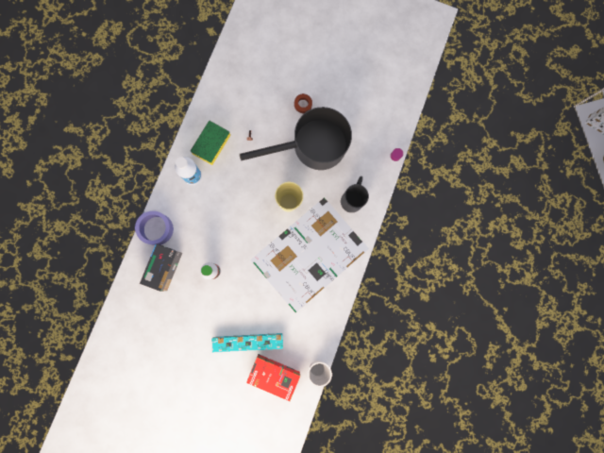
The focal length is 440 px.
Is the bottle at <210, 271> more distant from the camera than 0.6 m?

Yes.

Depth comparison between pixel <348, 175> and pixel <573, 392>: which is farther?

pixel <573, 392>

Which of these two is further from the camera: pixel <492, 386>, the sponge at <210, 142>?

pixel <492, 386>

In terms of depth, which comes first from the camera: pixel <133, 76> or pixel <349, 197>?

pixel <349, 197>

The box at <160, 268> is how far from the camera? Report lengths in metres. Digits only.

1.2

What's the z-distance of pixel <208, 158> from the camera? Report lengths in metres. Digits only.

1.3

